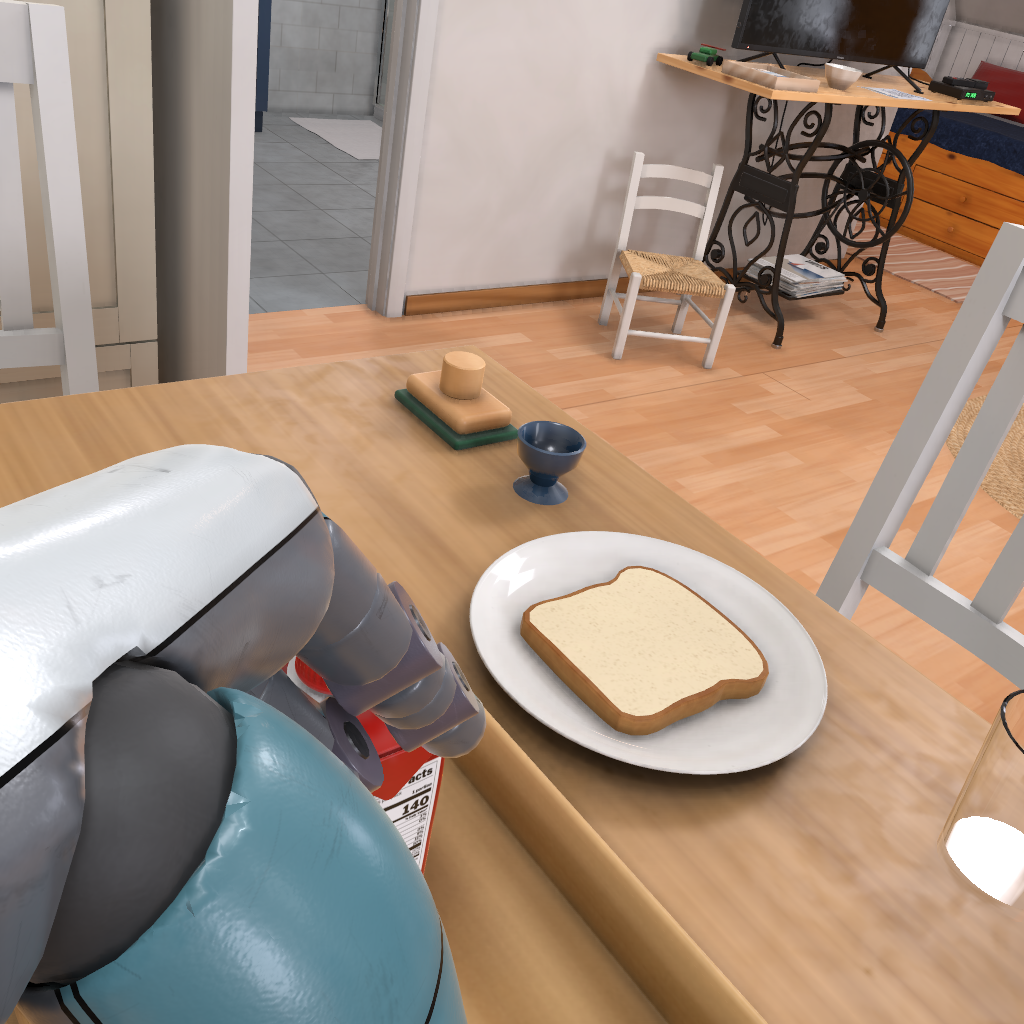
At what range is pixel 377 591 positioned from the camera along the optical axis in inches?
7.30

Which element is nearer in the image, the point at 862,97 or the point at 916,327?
the point at 862,97

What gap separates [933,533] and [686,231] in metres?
2.63

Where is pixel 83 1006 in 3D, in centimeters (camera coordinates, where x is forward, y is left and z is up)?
(8.7, 3.8, -4.4)

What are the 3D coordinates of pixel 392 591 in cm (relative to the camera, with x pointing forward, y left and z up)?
(20.5, 2.5, -1.7)

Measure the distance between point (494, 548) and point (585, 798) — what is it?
201mm

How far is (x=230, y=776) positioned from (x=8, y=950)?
0.080 ft

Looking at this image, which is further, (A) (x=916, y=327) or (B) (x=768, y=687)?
(A) (x=916, y=327)

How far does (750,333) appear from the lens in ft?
10.80

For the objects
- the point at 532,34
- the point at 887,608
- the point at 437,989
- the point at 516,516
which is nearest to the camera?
the point at 437,989

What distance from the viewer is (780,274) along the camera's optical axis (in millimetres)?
3153

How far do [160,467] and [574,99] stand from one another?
2.99m

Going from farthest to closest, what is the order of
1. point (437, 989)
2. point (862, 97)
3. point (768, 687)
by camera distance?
point (862, 97) > point (768, 687) > point (437, 989)

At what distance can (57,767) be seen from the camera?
0.269ft

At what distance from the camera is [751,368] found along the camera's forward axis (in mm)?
3025

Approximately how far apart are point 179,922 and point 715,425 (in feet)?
8.60

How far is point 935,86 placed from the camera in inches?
130.26

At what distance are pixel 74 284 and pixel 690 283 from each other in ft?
6.54

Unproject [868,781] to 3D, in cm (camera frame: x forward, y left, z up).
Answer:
(50.1, -18.2, -13.8)

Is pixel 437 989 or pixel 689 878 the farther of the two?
pixel 689 878

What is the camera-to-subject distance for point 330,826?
0.321 feet

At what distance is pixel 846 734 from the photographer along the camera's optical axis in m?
0.53

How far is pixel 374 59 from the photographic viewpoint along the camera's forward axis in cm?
496.7
